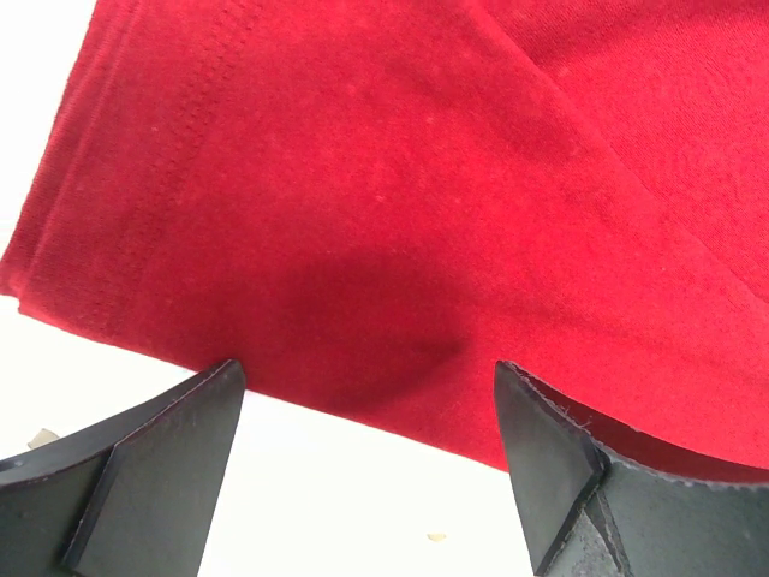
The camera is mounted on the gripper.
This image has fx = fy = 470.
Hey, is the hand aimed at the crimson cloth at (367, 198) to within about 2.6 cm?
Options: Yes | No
No

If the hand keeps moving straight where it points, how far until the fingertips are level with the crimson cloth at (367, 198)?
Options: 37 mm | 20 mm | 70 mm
37 mm

